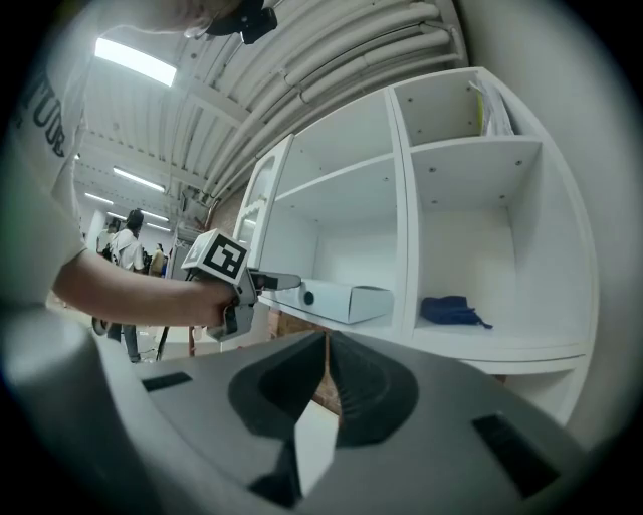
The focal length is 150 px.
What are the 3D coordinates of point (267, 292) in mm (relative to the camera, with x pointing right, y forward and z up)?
(-151, 376, -93)

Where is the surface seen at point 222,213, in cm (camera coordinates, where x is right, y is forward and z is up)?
(-179.2, 229.2, 74.7)

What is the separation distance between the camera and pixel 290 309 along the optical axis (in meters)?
0.311

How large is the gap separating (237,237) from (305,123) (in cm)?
110.4

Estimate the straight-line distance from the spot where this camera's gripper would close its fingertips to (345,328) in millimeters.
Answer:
139

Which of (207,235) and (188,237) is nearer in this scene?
(207,235)

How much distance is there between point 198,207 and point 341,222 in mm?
3955

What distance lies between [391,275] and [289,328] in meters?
0.587

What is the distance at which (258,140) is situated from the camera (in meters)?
1.145

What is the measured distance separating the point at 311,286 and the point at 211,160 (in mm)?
2937

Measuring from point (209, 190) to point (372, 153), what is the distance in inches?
110.40

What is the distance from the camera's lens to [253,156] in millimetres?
1422

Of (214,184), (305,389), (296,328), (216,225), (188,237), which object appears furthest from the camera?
(188,237)

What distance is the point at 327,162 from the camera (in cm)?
64.0

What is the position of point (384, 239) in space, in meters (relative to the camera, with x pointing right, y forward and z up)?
(0.188, 0.463, 0.053)

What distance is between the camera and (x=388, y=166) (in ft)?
0.867

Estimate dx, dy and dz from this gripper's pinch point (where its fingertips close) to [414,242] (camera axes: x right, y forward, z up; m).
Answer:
(0.131, 0.087, 0.072)

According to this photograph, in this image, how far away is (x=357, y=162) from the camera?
24.00 inches

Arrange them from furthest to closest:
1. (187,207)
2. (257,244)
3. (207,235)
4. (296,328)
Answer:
(187,207) → (296,328) → (257,244) → (207,235)

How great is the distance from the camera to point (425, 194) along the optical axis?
1.044ft

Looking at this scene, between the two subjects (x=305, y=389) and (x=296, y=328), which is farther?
(x=296, y=328)

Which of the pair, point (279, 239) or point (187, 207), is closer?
point (279, 239)

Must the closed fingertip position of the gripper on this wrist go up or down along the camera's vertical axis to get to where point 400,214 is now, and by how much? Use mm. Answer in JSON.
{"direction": "up", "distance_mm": 117}

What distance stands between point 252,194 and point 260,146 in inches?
43.83

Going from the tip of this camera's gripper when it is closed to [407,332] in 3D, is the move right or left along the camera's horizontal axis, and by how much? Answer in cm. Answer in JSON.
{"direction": "right", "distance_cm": 11.5}

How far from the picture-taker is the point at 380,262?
0.457 metres

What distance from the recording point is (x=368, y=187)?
0.342 metres
